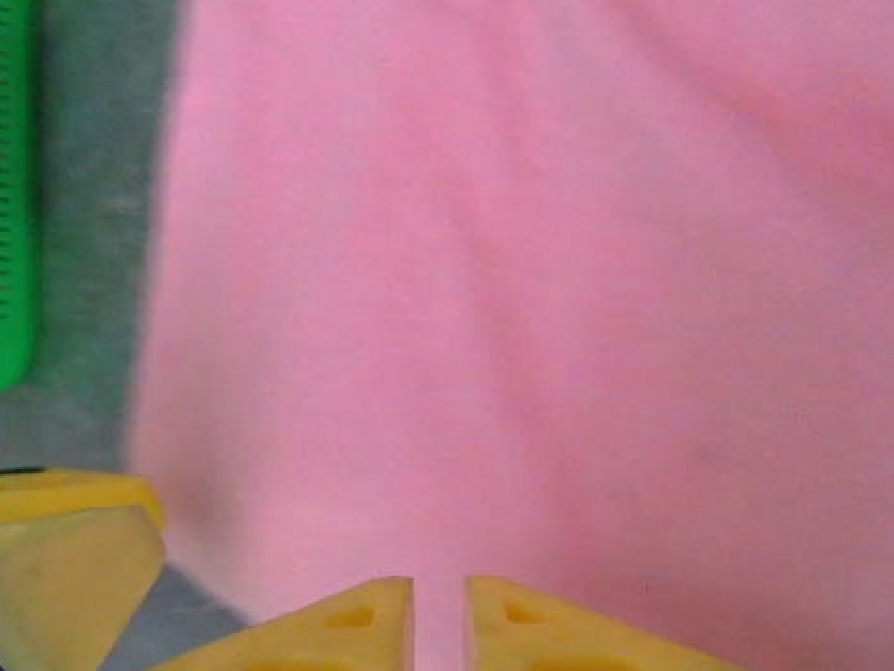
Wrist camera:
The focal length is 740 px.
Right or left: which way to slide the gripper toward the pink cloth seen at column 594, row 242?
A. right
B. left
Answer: A.
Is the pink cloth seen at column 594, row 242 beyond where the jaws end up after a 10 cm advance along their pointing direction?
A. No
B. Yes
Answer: A.
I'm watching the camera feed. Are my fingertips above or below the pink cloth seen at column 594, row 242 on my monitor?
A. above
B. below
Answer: B.
